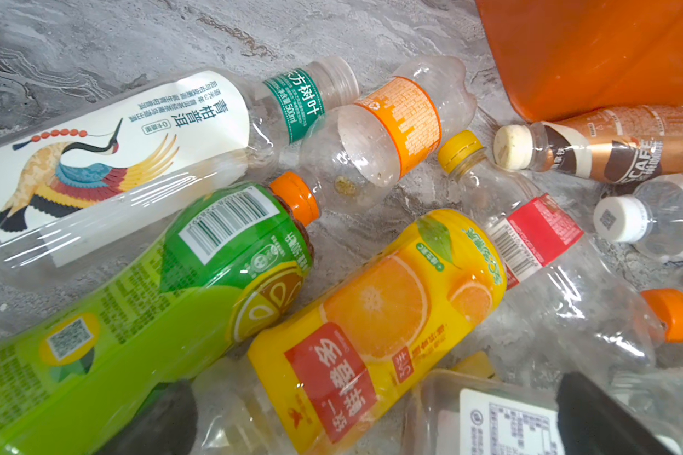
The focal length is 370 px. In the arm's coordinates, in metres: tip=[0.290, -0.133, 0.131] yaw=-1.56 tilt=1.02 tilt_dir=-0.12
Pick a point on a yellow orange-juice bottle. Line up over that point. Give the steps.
Yellow orange-juice bottle: at (290, 403)
Where the gripper would land: (341, 410)
Gap right in the picture ≈ -0.020 m
Gap up in the picture ≈ 0.002 m
Picture right, in the arm's axes = (cos(yaw), sin(yaw)) = (cos(-1.56), sin(-1.56)) = (0.011, -1.000)
Picture up, in the arm's axes = (-sin(yaw), cos(yaw)) = (1.000, 0.011)
Move = gap right × picture right + gap up × picture up = -0.020 × (0.011, -1.000) + 0.002 × (1.000, 0.011) = (0.002, 0.020) m
Goal = tip + move = (0.290, -0.133) + (0.002, 0.020) = (0.292, -0.113) m
Length of the move = √(0.002² + 0.020²) = 0.02010 m
Already lined up (within 0.02 m)? 0.02010 ≥ 0.02, so no
